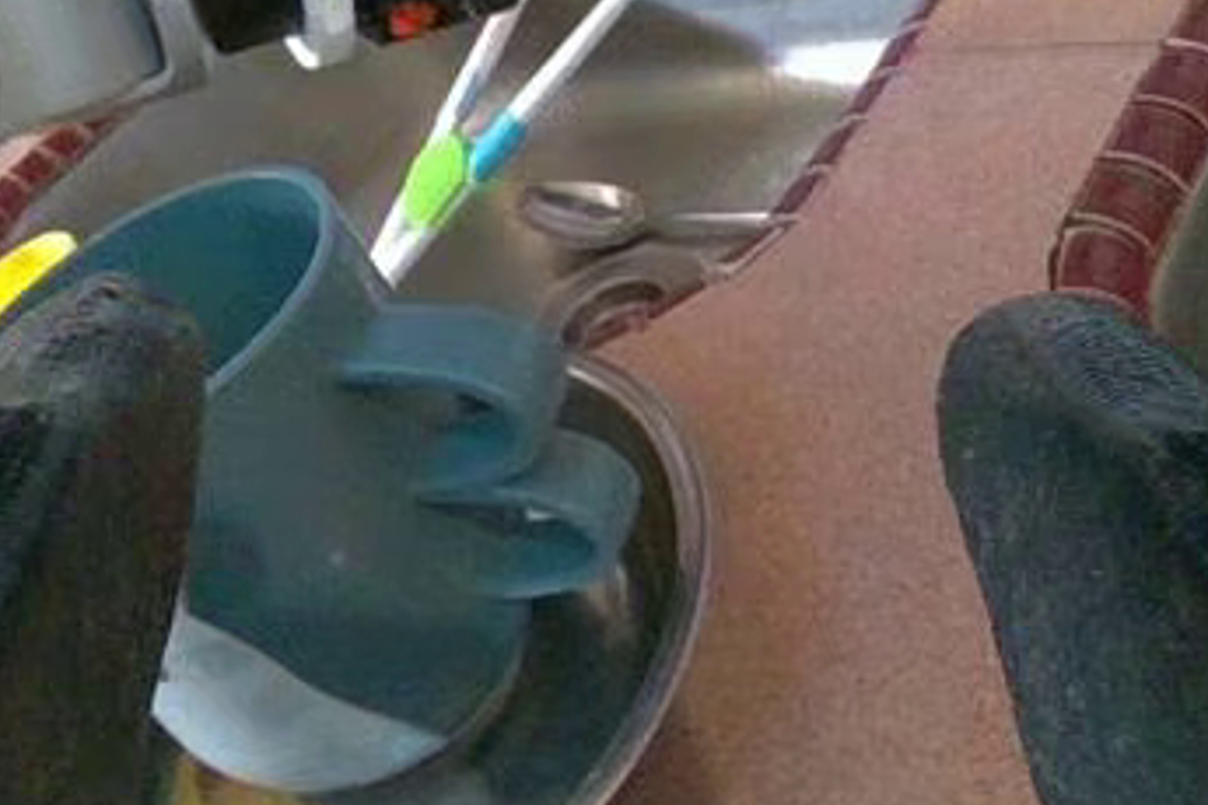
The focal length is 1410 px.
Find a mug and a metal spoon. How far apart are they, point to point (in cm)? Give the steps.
Mug: at (393, 498), depth ≈ 22.1 cm
Metal spoon: at (589, 218), depth ≈ 66.2 cm
Offset in the image plane ≈ 9.2 cm
Depth offset = 66.2 - 22.1 = 44.1 cm
Distance = √(offset in the image plane² + depth offset²) = √(9.2² + 44.1²) = 45.0 cm
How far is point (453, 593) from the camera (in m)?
0.233
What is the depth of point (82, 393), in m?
0.080
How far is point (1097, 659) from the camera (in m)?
0.078
